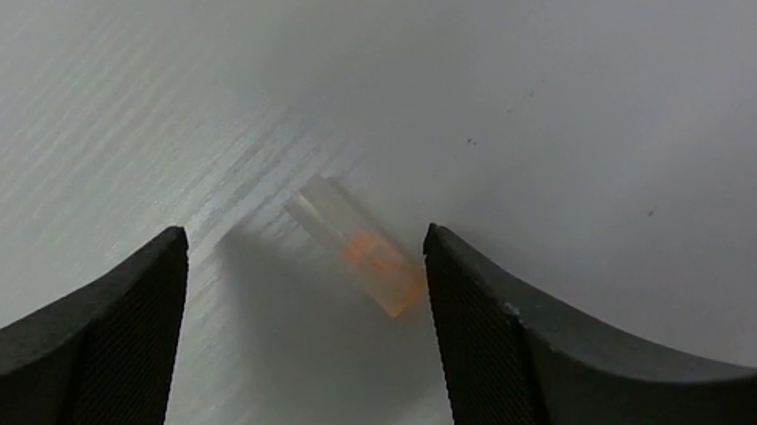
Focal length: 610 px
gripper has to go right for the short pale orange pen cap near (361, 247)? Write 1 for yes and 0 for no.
1
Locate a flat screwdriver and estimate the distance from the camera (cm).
No flat screwdriver visible
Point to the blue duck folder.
No blue duck folder in view
